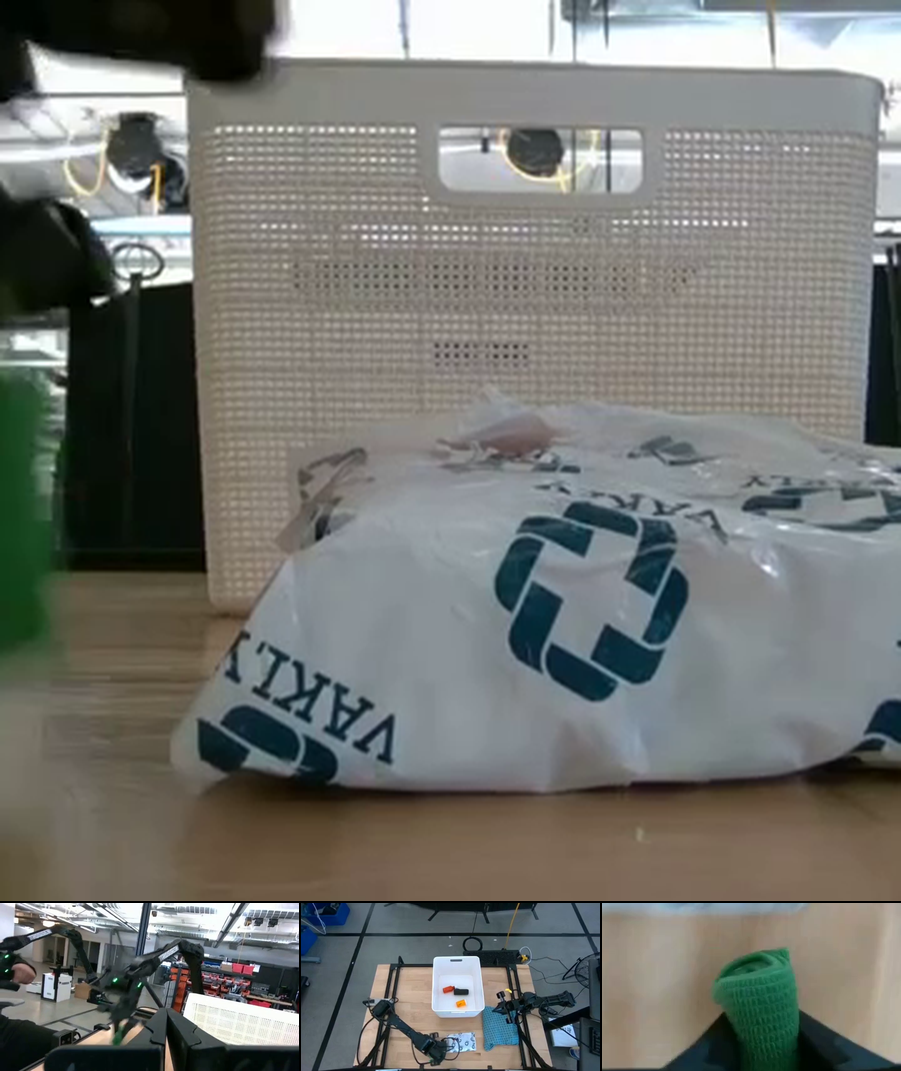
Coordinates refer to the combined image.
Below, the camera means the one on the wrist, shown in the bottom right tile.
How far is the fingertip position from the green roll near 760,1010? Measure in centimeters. 3.1 centimeters
